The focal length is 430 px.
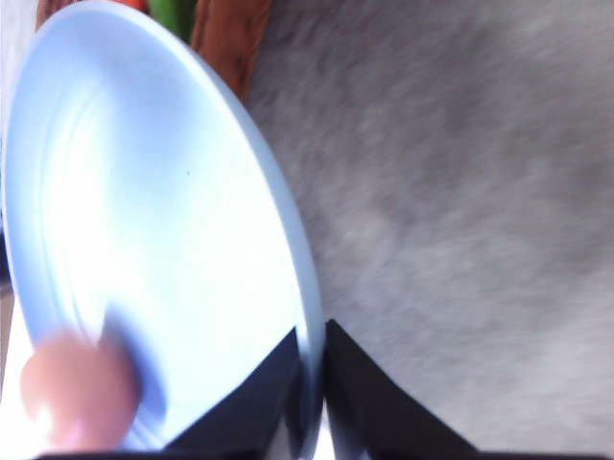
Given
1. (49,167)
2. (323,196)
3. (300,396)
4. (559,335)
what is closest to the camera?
(300,396)

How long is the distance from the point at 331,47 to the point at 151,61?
0.390ft

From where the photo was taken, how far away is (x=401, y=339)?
0.705 ft

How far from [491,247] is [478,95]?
0.215 feet

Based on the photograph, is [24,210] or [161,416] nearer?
[161,416]

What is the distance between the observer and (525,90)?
176 millimetres

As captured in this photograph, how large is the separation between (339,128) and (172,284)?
117 mm

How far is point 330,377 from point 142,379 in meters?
0.132

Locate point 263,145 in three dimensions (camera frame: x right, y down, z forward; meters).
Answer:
(-0.012, -0.019, 0.097)

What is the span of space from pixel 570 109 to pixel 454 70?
0.051m

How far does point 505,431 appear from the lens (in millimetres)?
187

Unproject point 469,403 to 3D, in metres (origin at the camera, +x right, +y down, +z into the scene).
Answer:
(0.069, 0.079, 0.196)

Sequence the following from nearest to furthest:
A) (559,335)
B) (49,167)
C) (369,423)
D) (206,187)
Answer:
1. (369,423)
2. (206,187)
3. (559,335)
4. (49,167)

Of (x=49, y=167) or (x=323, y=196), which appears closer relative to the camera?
(x=49, y=167)

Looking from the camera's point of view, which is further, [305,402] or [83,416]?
[83,416]

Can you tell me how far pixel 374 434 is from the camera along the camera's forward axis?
0.069 m

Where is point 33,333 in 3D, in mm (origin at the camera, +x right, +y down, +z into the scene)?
(-136, 50, 210)

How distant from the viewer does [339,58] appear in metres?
0.229

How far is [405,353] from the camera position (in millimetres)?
214

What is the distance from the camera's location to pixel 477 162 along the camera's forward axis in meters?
0.189

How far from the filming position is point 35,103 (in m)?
0.177

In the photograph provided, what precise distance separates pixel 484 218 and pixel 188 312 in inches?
5.09

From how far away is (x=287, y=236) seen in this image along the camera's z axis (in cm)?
9.4
